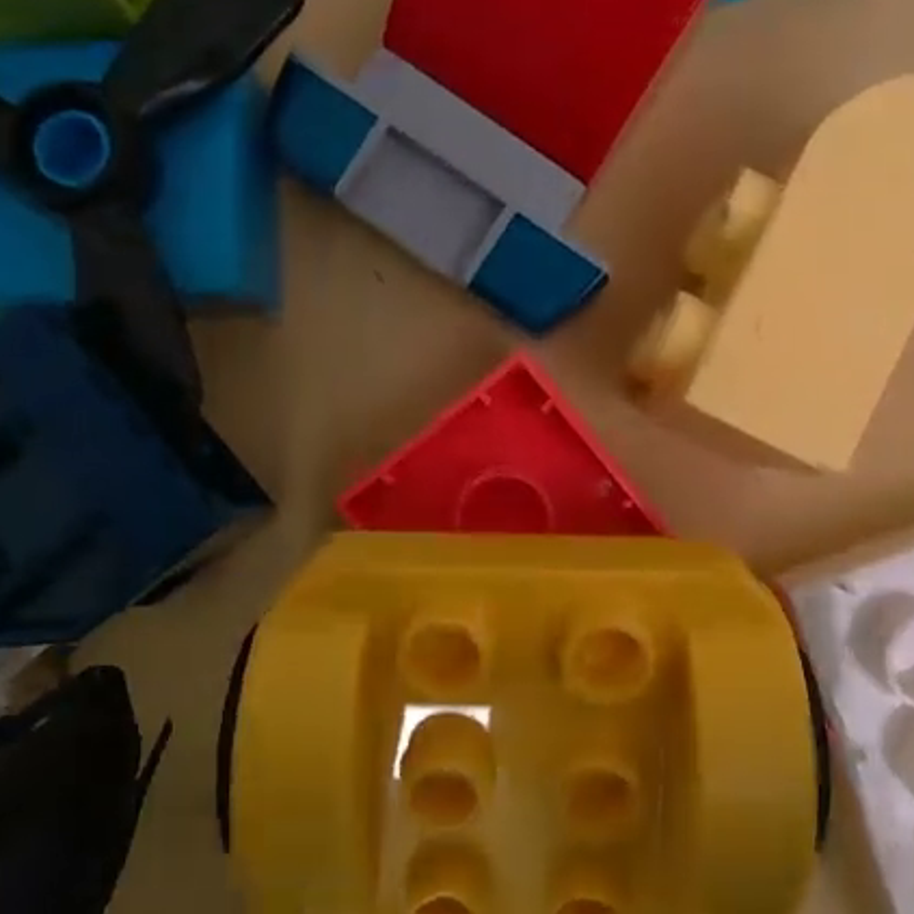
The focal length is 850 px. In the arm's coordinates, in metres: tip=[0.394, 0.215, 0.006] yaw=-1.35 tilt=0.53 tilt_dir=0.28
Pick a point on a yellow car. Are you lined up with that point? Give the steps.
Yellow car: at (517, 610)
Spot straight below the gripper: (528, 718)
Error right in the picture: about -0.001 m
Error up in the picture: about 0.014 m
Picture right, in the arm's axes = (cos(yaw), sin(yaw)) = (cos(-1.35), sin(-1.35)) = (0.219, -0.976)
Picture up, in the arm's axes = (-sin(yaw), cos(yaw)) = (0.976, 0.219)
Move = error right * picture right + error up * picture up = -0.001 * (0.219, -0.976) + 0.014 * (0.976, 0.219) = (0.013, 0.004) m
Target = tip + move = (0.394, 0.215) + (0.013, 0.004) = (0.407, 0.219) m
Distance to move = sqrt(0.013^2 + 0.004^2) = 0.014 m
Lined up (within 0.02 m)? 0.014 < 0.02, so yes
